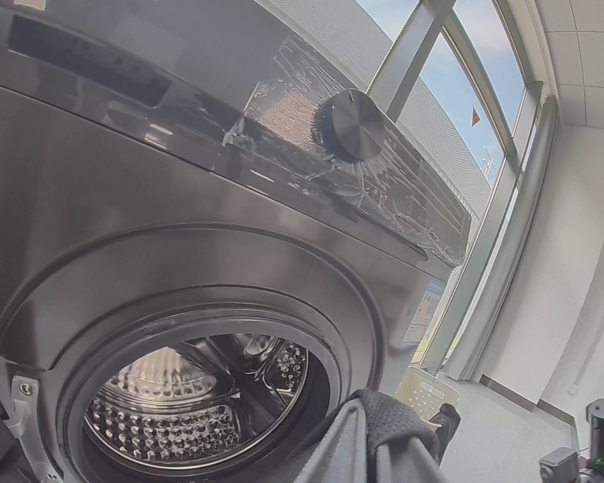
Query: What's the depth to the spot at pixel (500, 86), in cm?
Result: 136.0 cm
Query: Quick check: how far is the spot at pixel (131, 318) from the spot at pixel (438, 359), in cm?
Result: 216.5 cm
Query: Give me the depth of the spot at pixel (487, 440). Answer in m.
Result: 0.946 m
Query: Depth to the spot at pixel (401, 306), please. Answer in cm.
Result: 31.3 cm
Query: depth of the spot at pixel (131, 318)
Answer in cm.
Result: 16.8 cm
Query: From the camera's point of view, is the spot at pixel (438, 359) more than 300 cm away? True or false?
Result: false
